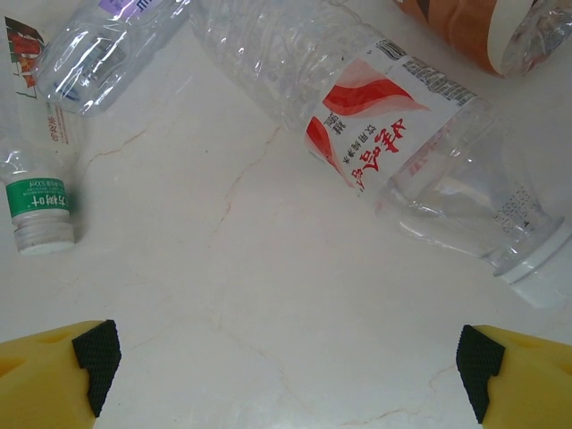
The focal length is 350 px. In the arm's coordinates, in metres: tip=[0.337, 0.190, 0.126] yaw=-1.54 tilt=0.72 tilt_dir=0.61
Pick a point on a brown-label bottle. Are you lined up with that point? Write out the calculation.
Brown-label bottle: pixel (465, 27)
Spot straight below the gripper: (374, 297)
Offset right in the image: about 0.050 m
Offset up in the image: about 0.117 m
Image right, in the arm's axes = (cos(yaw), sin(yaw)) = (cos(-1.54), sin(-1.54)) = (0.031, -1.000)
Image up, in the arm's axes = (-sin(yaw), cos(yaw)) = (1.000, 0.031)
Move = offset right * image right + offset up * image up = 0.050 * (0.031, -1.000) + 0.117 * (1.000, 0.031) = (0.119, -0.046) m
Goal = tip + move = (0.337, 0.190) + (0.119, -0.046) = (0.456, 0.144) m
Length of the move = sqrt(0.119^2 + (-0.046)^2) = 0.128 m
Lined up (within 0.02 m)? 0.128 >= 0.02, so no
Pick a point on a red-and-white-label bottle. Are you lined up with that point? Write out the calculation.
Red-and-white-label bottle: pixel (384, 125)
Spot straight below the gripper: (374, 297)
Offset right in the image: about 0.018 m
Offset up in the image: about 0.073 m
Image right, in the arm's axes = (cos(yaw), sin(yaw)) = (cos(-1.54), sin(-1.54)) = (0.031, -1.000)
Image up, in the arm's axes = (-sin(yaw), cos(yaw)) = (1.000, 0.031)
Move = offset right * image right + offset up * image up = 0.018 * (0.031, -1.000) + 0.073 * (1.000, 0.031) = (0.074, -0.016) m
Goal = tip + move = (0.337, 0.190) + (0.074, -0.016) = (0.411, 0.174) m
Length of the move = sqrt(0.074^2 + (-0.016)^2) = 0.076 m
Lined up (within 0.02 m)? 0.076 >= 0.02, so no
